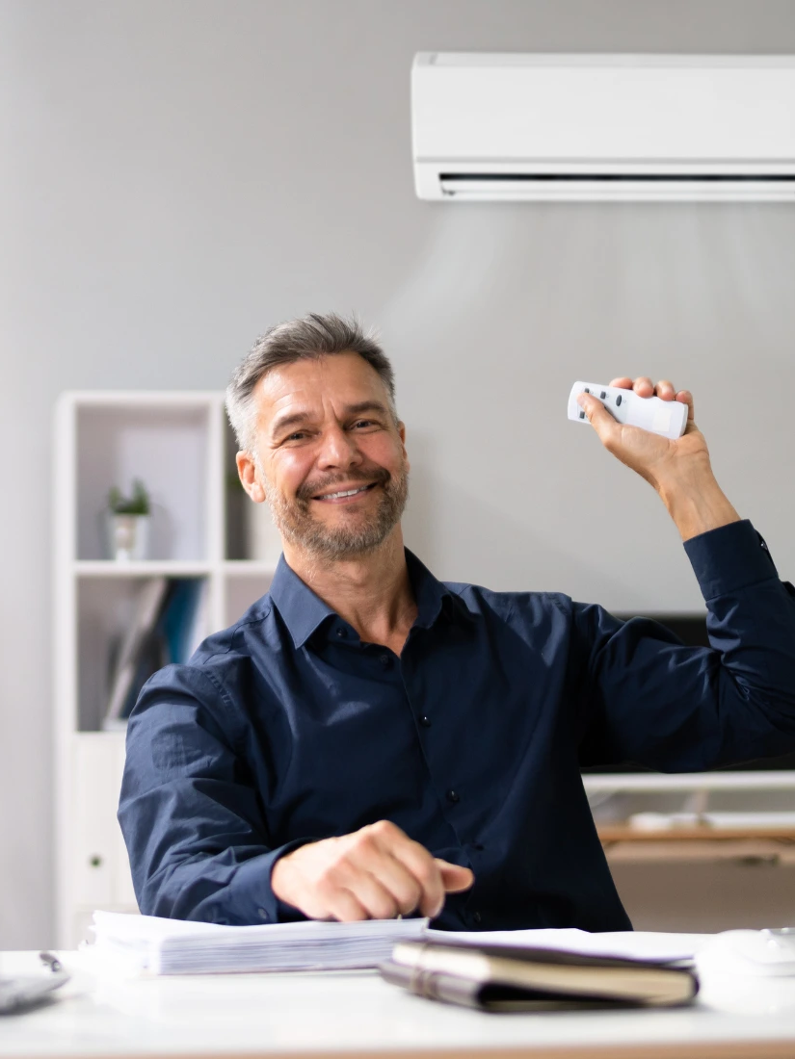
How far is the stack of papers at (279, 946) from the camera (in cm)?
108.1
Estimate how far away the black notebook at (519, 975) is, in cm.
88.7
